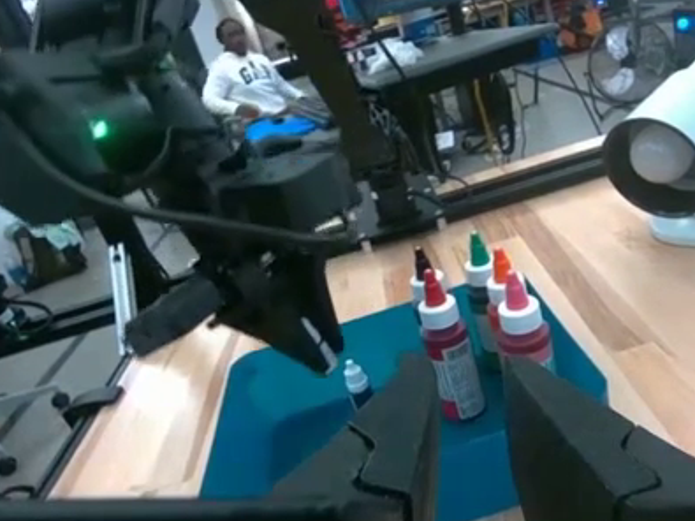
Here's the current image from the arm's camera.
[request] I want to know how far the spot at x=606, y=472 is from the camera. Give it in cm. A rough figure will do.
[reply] 6 centimeters
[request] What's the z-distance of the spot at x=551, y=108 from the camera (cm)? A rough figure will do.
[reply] 394 centimeters
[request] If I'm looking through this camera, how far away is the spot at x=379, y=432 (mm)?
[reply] 72 millimeters
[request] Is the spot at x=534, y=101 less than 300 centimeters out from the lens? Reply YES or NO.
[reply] NO
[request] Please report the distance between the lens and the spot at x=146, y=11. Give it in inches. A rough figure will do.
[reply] 12 inches
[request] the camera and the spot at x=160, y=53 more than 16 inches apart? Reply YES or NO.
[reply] NO
